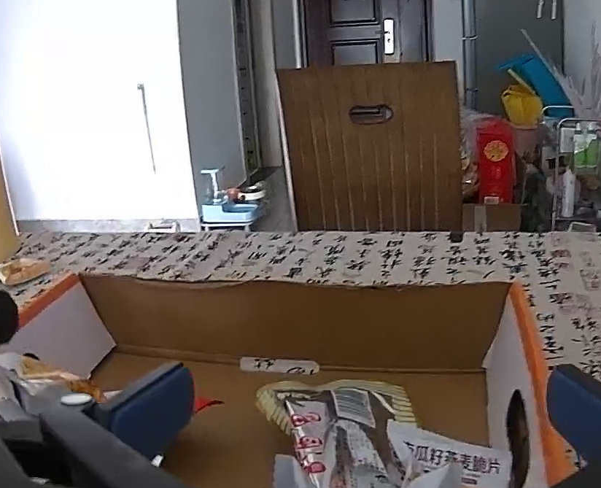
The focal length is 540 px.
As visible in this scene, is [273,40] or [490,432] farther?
[273,40]

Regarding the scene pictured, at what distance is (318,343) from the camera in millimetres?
369

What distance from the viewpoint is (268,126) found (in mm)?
4002

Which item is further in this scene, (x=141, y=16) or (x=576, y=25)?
(x=141, y=16)

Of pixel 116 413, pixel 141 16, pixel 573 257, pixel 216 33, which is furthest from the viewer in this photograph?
pixel 216 33

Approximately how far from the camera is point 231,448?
0.308m

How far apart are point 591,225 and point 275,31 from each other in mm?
2987

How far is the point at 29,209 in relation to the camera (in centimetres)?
319.7

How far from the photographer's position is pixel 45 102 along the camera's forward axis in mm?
2888

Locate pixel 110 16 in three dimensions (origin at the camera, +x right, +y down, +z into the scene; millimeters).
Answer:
(-1050, -1201, 2615)

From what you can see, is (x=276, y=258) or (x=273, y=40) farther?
(x=273, y=40)

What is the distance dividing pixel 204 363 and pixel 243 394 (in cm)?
5.2

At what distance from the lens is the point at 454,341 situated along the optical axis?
1.126ft

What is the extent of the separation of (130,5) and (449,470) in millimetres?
2905

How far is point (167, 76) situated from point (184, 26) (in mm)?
282

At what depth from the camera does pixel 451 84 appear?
1109mm

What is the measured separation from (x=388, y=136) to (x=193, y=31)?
6.719 ft

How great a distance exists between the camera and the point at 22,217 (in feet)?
10.597

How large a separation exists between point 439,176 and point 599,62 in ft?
4.490

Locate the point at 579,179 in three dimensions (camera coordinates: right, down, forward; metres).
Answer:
(0.988, -0.231, 1.749)

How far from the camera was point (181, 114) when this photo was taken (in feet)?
8.962

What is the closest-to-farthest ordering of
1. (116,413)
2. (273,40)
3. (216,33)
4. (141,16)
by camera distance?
(116,413) → (141,16) → (216,33) → (273,40)

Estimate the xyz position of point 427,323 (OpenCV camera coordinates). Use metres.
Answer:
(0.081, 0.052, 0.343)
